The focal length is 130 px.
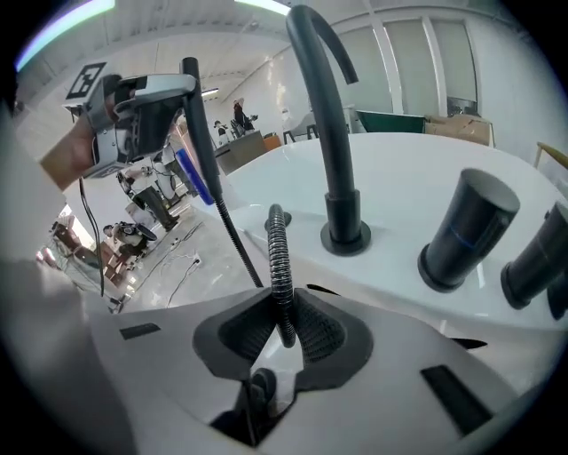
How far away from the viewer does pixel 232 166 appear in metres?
1.387

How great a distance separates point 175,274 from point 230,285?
756 millimetres

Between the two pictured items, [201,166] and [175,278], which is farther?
[175,278]

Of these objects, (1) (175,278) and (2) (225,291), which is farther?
(1) (175,278)

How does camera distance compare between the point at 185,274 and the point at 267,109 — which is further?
the point at 267,109

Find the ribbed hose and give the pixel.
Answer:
(280, 252)

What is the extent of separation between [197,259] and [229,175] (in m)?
0.833

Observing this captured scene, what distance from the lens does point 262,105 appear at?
337.5cm

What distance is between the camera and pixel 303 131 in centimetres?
154.7

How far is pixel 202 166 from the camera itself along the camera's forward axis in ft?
0.510

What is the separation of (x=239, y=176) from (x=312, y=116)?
1.363 meters

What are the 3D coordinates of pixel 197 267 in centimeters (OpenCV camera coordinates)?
(-76.0, 39.1, 104.4)

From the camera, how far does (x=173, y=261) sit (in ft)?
4.074

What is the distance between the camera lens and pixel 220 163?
150.6 cm

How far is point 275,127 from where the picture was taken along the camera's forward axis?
12.131 ft

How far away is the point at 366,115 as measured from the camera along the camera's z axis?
5.607ft

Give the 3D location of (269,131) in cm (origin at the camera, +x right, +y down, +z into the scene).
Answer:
(-45.9, -300.8, 390.8)

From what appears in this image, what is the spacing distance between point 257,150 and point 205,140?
4.821ft
